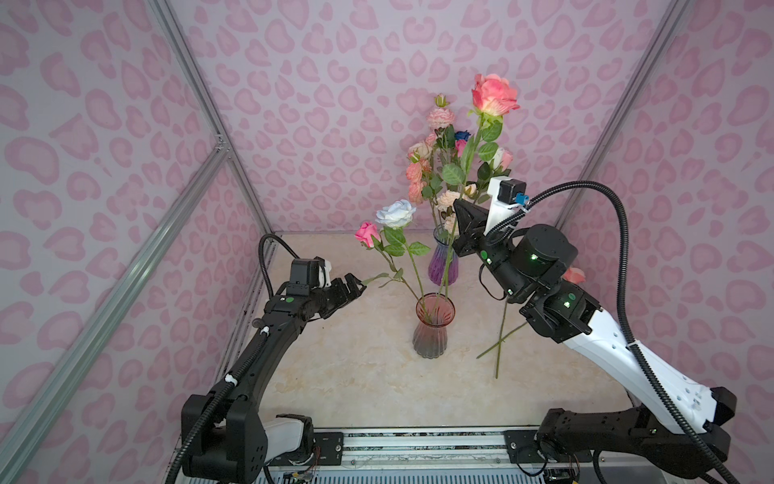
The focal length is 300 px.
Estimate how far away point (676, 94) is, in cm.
73.9
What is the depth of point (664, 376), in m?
0.400
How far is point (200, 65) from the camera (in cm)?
80.5
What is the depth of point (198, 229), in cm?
86.2
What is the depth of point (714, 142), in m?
0.656
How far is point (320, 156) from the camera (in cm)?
101.7
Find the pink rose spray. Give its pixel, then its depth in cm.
(421, 182), 83.9 cm
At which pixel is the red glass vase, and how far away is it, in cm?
(434, 311), 81.5 cm
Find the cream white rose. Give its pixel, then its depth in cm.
(424, 151), 85.5 cm
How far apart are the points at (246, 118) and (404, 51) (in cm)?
50.7
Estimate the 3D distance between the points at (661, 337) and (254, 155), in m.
1.314
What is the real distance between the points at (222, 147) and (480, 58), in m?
0.790
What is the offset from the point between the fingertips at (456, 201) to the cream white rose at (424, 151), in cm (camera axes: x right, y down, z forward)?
-3.5, -19.4, 29.0
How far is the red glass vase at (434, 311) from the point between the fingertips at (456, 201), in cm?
35.5
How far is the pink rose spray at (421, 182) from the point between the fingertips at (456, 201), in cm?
29.6
